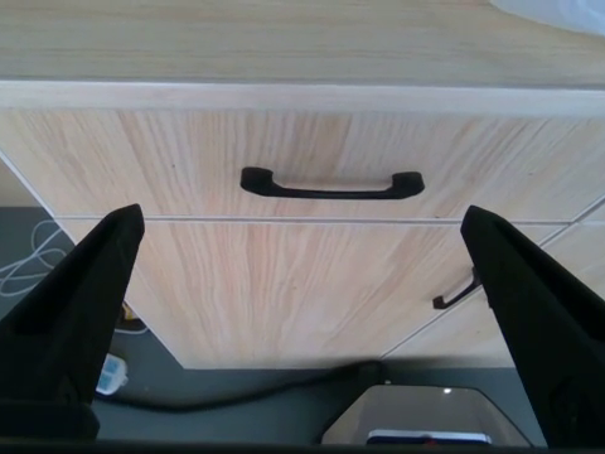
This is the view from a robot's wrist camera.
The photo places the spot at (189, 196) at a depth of 30 centimetres.
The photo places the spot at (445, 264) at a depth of 44 centimetres.
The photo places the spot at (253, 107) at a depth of 23 centimetres.
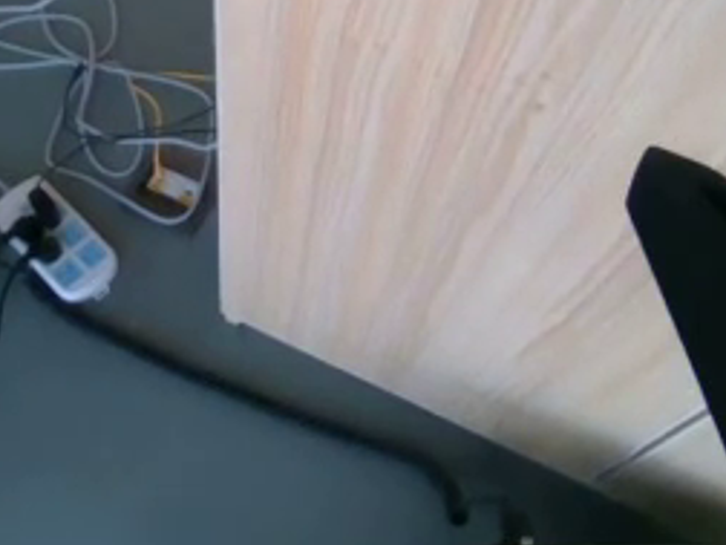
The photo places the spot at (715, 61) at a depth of 49 centimetres.
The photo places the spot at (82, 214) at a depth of 107 centimetres.
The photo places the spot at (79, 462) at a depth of 98 centimetres.
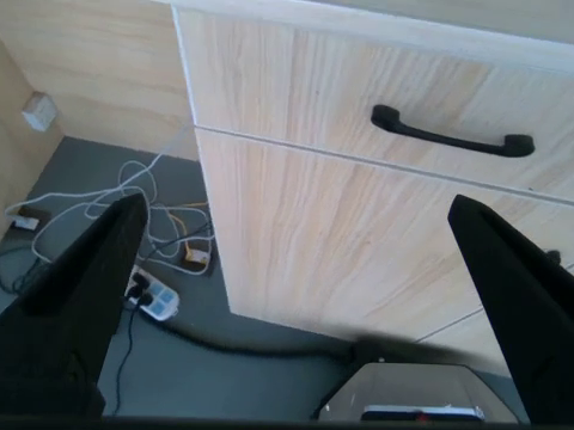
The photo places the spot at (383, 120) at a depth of 31 centimetres.
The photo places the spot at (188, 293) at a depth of 99 centimetres.
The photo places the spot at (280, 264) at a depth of 62 centimetres.
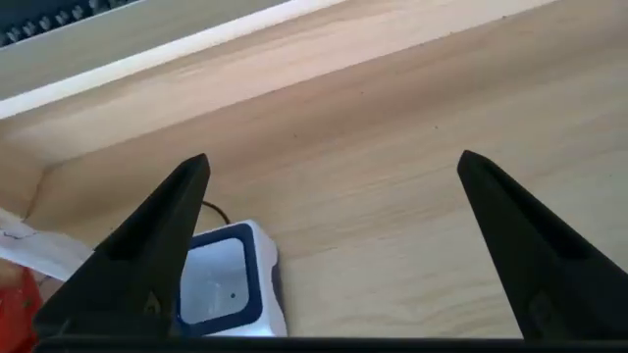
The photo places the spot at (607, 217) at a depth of 34 centimetres.
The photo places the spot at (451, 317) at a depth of 30 centimetres.
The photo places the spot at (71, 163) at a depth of 51 centimetres.
